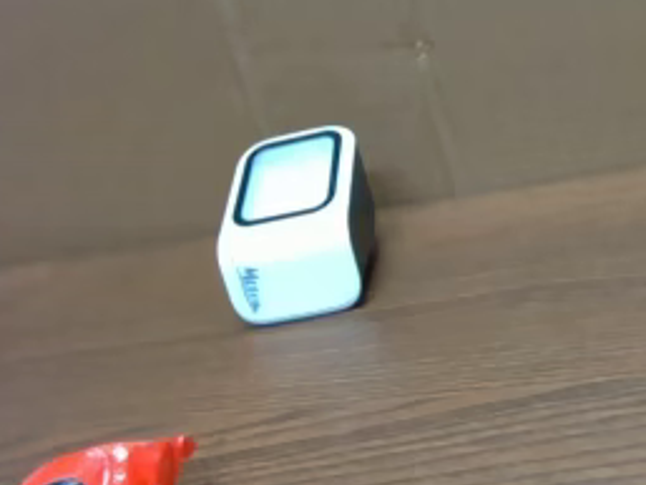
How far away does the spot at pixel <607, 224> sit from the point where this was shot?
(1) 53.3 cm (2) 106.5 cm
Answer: 1
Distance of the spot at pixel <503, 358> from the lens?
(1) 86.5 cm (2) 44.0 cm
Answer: 2
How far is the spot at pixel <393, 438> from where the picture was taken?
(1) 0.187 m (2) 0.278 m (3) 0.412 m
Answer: 3
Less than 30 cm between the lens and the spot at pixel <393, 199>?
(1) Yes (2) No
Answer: 2
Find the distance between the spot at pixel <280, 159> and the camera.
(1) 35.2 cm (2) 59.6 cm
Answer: 2
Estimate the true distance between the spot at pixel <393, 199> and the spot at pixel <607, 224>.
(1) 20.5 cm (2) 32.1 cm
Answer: 1
